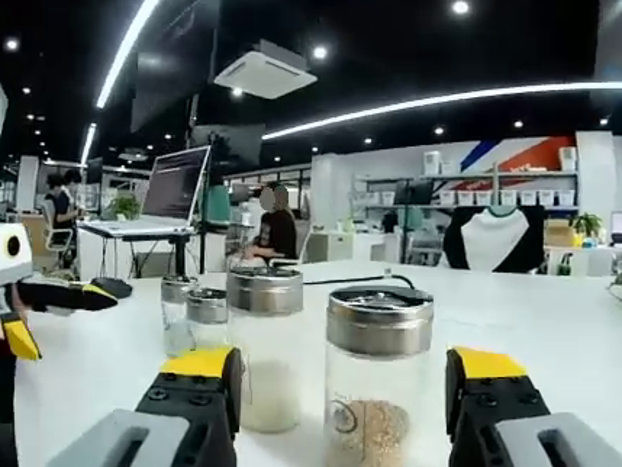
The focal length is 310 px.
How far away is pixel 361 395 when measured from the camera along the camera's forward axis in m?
0.126

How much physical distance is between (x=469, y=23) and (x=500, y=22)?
0.346m

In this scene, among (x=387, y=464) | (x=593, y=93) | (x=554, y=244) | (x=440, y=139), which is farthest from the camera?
(x=440, y=139)

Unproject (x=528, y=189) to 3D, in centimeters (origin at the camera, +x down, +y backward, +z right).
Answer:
(-65.0, -384.3, 335.5)

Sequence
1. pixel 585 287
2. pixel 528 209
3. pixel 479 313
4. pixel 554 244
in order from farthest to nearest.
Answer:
pixel 554 244, pixel 528 209, pixel 585 287, pixel 479 313

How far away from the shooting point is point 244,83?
327.5 cm

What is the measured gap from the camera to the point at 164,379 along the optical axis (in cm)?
7.1

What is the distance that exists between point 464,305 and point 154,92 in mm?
1095

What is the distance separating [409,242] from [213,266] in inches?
120.60

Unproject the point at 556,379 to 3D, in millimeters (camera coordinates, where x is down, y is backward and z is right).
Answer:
(159, -214, 246)

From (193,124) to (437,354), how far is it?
3.238 feet

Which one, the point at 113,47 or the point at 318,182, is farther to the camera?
the point at 318,182

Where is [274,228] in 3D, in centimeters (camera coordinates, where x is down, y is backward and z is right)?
(-4.1, -256.3, -30.5)

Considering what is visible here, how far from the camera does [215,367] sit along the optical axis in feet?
0.270

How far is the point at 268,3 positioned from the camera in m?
2.357

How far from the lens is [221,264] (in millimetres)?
2336

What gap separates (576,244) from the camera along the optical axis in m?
1.900

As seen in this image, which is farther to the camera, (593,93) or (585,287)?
(593,93)

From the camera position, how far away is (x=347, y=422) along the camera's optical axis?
0.130m

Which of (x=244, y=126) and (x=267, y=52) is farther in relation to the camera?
(x=267, y=52)

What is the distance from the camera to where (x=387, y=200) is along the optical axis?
5353mm

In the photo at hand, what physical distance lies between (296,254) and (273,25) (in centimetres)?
241.3

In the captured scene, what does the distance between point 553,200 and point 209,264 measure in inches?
177.59
